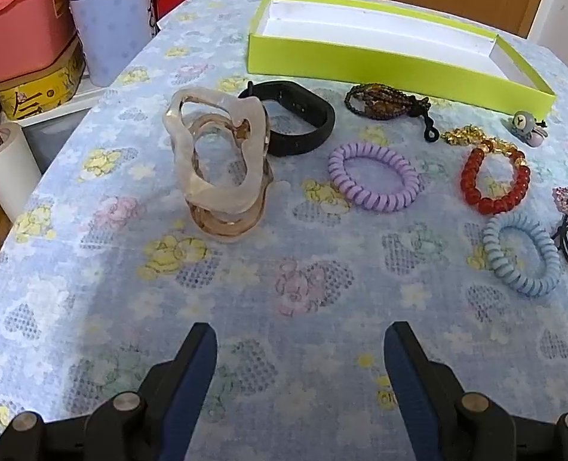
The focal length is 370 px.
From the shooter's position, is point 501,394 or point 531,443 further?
point 501,394

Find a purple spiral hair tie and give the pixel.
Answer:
(375,177)

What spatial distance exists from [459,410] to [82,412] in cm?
12.6

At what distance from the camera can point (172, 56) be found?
291 millimetres

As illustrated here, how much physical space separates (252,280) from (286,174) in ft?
0.228

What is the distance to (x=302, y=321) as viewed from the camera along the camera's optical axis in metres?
0.144

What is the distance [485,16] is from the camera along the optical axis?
104.8cm

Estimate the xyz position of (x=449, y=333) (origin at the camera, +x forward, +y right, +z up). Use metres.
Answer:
(0.143, 0.071, -0.045)

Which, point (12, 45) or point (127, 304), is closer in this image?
point (127, 304)

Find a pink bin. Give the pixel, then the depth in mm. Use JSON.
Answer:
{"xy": [17, 27], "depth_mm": 530}

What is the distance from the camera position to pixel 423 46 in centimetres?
34.5

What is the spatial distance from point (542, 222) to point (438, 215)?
0.261 ft

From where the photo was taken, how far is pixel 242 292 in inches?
5.95

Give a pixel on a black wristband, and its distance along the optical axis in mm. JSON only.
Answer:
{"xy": [297, 117], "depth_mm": 234}

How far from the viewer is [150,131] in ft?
0.716

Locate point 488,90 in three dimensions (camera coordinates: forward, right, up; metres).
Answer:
(0.257, 0.170, 0.118)

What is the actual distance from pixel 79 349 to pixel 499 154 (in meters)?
0.283

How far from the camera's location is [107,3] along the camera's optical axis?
23.52 inches

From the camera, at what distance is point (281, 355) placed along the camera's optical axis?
0.134m

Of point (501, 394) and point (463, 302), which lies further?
point (463, 302)
